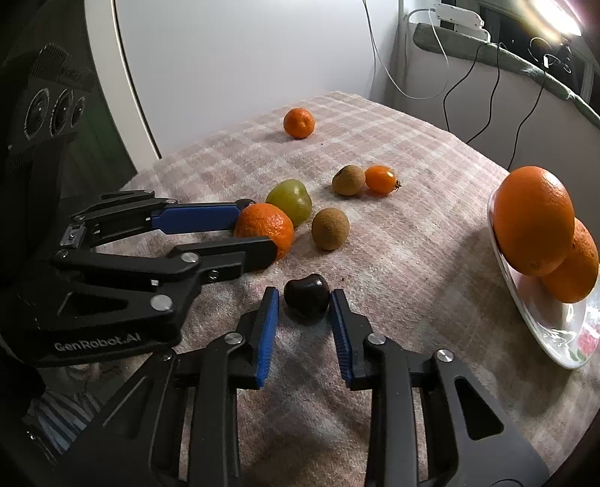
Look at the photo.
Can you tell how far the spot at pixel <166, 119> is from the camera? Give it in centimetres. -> 25.8 centimetres
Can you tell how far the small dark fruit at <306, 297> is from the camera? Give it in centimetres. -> 11.6 centimetres
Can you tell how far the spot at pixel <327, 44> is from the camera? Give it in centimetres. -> 33.1 centimetres
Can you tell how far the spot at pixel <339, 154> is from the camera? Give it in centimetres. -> 23.3 centimetres
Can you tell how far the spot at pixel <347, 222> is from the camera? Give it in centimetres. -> 15.0 centimetres
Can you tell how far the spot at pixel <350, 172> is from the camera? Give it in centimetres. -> 18.1 centimetres
